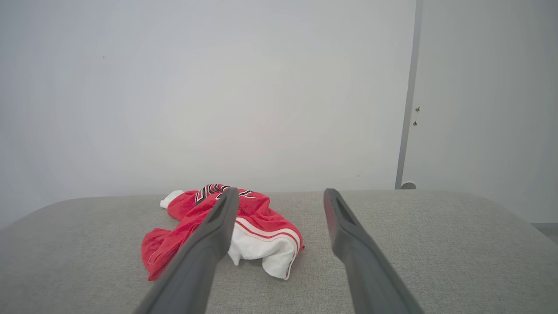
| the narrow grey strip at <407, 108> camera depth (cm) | 53 |
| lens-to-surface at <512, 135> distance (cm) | 54 |
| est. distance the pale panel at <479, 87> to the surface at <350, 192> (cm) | 43 |
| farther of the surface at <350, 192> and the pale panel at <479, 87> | pale panel at <479, 87> |
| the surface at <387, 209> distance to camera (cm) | 37 |
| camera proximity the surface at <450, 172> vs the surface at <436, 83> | surface at <436, 83> |
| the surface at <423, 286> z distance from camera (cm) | 23 |
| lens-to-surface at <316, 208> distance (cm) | 39 |
